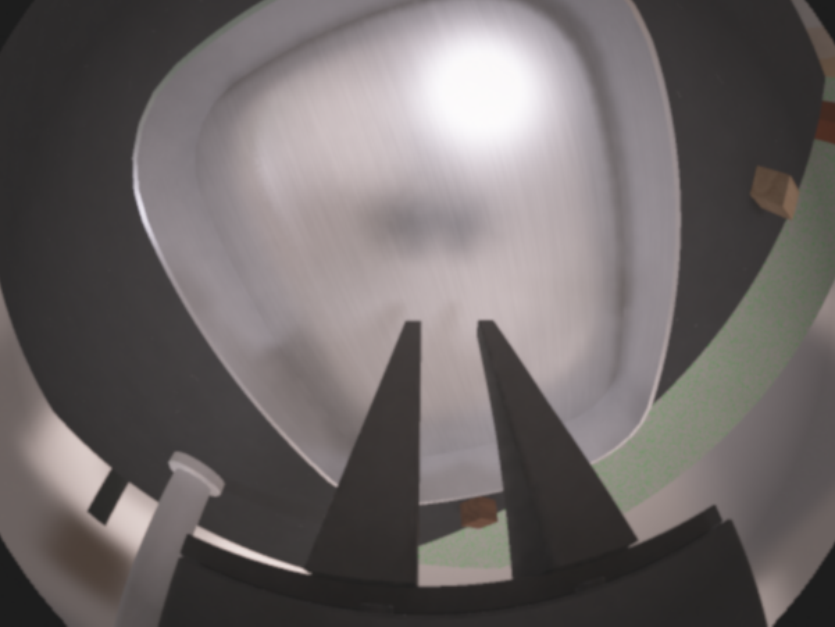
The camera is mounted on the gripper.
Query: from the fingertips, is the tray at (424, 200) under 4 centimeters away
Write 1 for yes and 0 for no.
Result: 0
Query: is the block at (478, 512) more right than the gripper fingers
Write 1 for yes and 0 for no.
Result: 1
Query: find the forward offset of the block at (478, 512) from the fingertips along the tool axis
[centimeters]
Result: 1.7 centimeters.
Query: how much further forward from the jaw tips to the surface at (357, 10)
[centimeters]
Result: 3.8 centimeters.
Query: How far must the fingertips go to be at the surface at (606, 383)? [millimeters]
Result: 161 millimeters.
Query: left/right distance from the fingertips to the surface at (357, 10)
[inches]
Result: Left: 1.6 inches.
